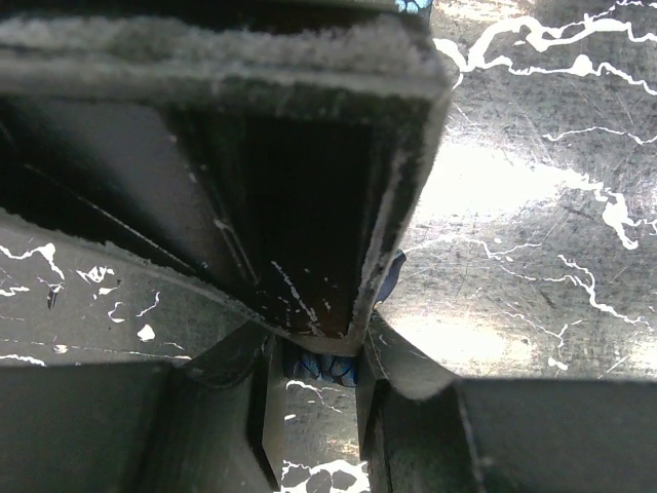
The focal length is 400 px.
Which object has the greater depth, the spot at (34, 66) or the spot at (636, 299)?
the spot at (636, 299)
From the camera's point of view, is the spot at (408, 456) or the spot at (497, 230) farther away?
the spot at (497, 230)
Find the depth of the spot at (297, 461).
0.167 meters
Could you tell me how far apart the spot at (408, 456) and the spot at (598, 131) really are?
0.150 meters
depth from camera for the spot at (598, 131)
0.147 meters
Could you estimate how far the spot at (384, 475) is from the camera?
0.066 meters
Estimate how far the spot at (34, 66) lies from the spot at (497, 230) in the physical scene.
0.149 meters
